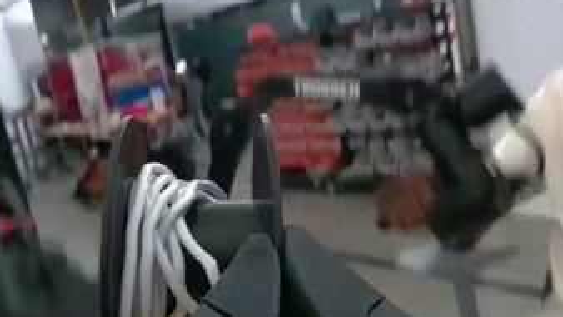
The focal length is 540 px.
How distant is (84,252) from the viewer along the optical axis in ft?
12.086

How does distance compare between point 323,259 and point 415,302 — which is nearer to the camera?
point 323,259

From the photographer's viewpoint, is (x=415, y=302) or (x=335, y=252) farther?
(x=335, y=252)

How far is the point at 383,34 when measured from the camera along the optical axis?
11.731 feet

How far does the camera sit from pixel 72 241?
397.8 centimetres

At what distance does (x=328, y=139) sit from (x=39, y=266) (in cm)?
367.3

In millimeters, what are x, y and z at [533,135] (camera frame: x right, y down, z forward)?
(379, -34, 852)

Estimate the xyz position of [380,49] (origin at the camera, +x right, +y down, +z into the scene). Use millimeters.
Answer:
(638, -715, 3613)

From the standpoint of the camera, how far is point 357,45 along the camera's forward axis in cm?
369.0

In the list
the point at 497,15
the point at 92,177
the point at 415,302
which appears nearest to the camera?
the point at 415,302

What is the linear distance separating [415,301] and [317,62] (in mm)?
1994

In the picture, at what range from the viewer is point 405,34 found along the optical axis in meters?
3.504

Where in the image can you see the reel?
(179, 257)

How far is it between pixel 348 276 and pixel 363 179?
147.70 inches

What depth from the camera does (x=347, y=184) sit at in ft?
12.807

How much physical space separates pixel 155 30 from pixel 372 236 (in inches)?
133.19

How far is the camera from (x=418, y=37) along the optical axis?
3.464 m

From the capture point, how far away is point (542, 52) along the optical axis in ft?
8.815
